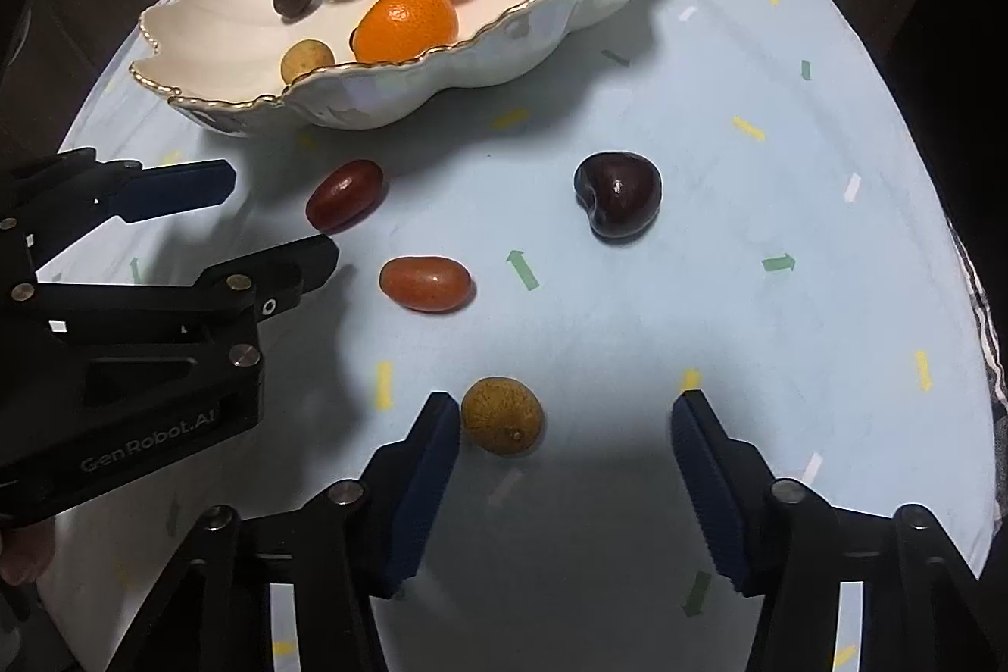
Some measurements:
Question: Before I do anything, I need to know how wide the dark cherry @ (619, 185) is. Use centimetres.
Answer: 2.8

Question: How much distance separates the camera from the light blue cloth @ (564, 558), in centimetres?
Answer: 12.1

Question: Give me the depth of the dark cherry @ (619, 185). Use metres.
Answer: 0.147

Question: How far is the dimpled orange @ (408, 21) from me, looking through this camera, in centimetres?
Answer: 15.3

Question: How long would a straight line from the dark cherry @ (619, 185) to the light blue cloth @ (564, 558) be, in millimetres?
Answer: 116

